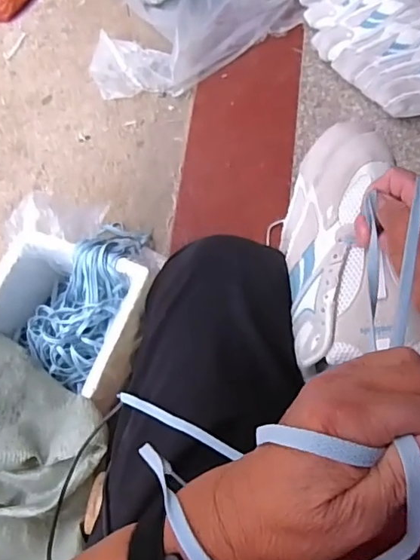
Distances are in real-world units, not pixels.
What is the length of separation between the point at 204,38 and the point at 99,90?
25.6 centimetres

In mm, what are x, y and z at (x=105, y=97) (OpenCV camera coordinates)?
(-227, -398, 1122)

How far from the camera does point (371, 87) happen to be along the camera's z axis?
3.317ft

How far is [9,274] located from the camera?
32.30 inches

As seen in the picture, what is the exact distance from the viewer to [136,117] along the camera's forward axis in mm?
1087

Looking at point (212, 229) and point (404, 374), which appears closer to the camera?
point (404, 374)

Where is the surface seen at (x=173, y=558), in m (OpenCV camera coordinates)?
(-0.017, 0.130, 0.230)

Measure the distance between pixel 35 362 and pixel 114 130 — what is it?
53.4 centimetres

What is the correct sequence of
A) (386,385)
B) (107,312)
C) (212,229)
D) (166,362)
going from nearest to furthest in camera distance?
(386,385) → (166,362) → (107,312) → (212,229)

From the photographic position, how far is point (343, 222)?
441mm

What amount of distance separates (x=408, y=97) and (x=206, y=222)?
0.441m

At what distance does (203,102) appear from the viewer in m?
1.059

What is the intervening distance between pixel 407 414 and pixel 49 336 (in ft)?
2.283

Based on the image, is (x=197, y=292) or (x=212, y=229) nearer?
(x=197, y=292)

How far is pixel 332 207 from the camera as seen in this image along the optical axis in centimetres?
44.5

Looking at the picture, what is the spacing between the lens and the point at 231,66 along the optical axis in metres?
1.086

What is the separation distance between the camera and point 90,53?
118.4 cm

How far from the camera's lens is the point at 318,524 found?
0.650 ft

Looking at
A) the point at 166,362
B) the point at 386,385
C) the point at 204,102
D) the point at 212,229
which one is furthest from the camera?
the point at 204,102

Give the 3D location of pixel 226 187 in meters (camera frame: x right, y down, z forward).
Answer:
(0.032, -0.177, 0.976)

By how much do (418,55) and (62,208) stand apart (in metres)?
0.681

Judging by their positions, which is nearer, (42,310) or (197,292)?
(197,292)

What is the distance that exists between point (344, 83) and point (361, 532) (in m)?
1.029
